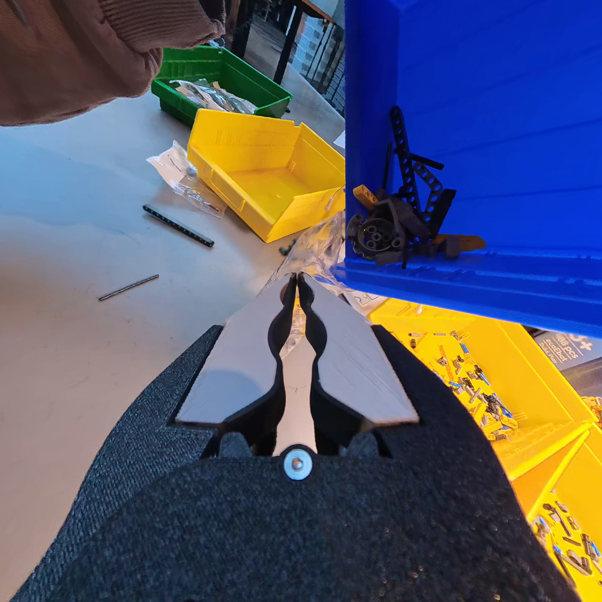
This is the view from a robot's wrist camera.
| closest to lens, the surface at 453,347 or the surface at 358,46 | the surface at 358,46 |
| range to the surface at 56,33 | 152 mm |
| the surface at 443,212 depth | 193 mm |
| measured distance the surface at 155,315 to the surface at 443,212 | 292 mm |
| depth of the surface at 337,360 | 81 mm |
